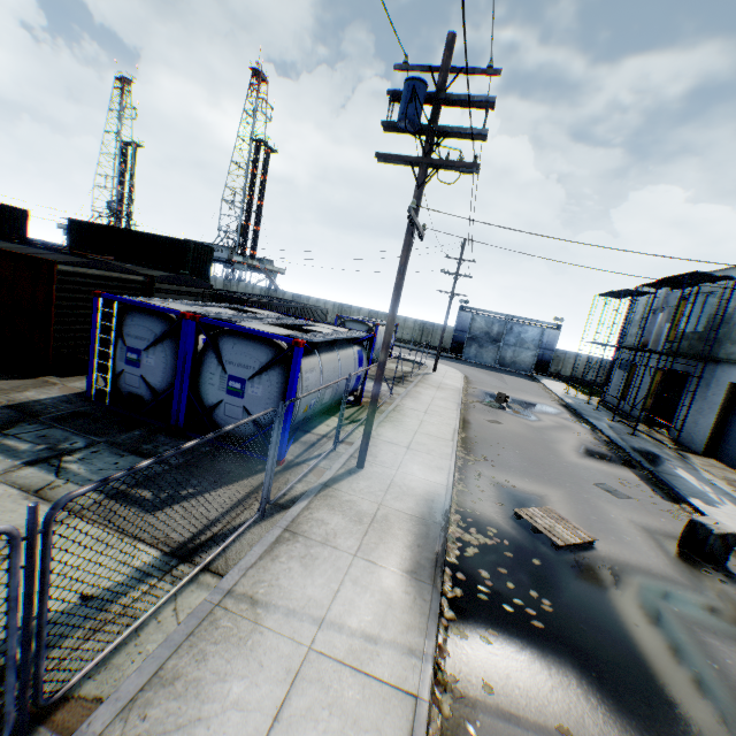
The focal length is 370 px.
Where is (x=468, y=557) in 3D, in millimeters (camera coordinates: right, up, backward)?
(1946, -3659, -7117)

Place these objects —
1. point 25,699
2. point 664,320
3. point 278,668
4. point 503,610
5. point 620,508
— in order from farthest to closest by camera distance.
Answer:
point 664,320 → point 620,508 → point 503,610 → point 278,668 → point 25,699

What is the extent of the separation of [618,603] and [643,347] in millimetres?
20068

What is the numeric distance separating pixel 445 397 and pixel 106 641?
1787 centimetres

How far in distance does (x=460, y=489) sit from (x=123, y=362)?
9508 millimetres

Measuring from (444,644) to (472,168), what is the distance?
340 inches

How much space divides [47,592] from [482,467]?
10.9 meters

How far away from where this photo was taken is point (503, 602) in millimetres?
6129

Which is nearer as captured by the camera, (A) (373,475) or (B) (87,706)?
(B) (87,706)

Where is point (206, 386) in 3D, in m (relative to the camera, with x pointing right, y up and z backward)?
(-4.01, -0.47, -9.13)

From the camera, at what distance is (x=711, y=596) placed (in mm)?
7477

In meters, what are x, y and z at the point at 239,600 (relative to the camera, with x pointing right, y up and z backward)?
(-1.70, -3.09, -4.88)

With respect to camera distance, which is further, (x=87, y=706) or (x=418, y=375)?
(x=418, y=375)

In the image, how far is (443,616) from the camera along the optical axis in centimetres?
551

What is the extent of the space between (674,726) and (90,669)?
6818mm

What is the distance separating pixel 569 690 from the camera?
15.8 feet

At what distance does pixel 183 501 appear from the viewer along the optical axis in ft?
21.9

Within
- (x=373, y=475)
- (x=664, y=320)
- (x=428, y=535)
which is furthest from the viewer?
(x=664, y=320)

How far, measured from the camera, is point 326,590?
5348 mm

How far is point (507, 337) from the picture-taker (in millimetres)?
43469

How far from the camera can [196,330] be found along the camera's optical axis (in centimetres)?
898

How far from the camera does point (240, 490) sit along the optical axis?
24.3 feet

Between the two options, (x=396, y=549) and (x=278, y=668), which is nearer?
(x=278, y=668)
